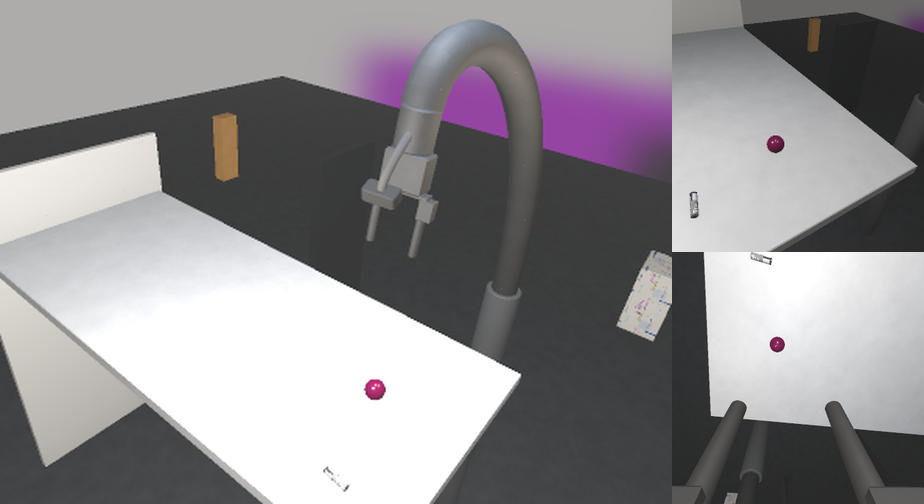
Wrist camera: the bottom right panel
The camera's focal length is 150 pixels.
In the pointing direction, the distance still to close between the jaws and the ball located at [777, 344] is 11.6in.
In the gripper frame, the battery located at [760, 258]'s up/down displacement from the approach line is 7.0in up.
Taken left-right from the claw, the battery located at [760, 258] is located 2.4in left.
